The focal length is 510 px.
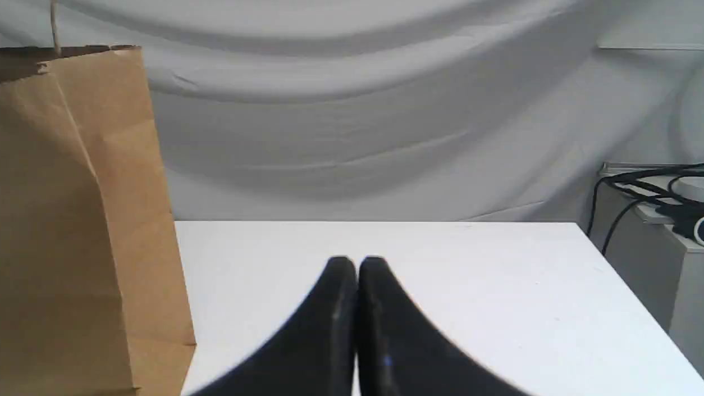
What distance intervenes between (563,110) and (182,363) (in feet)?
3.404

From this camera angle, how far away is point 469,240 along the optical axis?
2.136 feet

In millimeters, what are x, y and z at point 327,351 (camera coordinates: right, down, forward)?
(-4, 22, 75)

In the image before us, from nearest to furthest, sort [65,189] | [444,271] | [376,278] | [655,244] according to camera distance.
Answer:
[376,278], [65,189], [444,271], [655,244]

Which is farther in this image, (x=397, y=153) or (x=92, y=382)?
(x=397, y=153)

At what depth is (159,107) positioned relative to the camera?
1.112 metres

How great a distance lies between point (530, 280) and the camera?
0.565m

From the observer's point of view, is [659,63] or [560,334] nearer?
[560,334]

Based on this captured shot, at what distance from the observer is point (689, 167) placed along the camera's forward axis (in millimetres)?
1250

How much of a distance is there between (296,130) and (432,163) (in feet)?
1.078

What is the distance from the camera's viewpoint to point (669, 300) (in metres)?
1.007

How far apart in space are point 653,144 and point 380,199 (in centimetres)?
67.3

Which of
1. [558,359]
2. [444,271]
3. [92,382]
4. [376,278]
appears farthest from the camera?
[444,271]

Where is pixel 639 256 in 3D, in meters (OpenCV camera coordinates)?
(0.612, 0.124, 1.099)

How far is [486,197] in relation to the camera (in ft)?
4.125

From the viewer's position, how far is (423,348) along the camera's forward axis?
77mm

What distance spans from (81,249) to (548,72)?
108.0 cm

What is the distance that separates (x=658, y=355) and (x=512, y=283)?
149 millimetres

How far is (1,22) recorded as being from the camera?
104.4cm

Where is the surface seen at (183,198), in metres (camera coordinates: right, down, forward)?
(-0.393, -0.001, 1.205)

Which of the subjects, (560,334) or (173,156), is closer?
(560,334)

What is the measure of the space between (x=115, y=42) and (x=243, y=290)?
2.520 ft

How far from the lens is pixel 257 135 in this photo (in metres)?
1.147
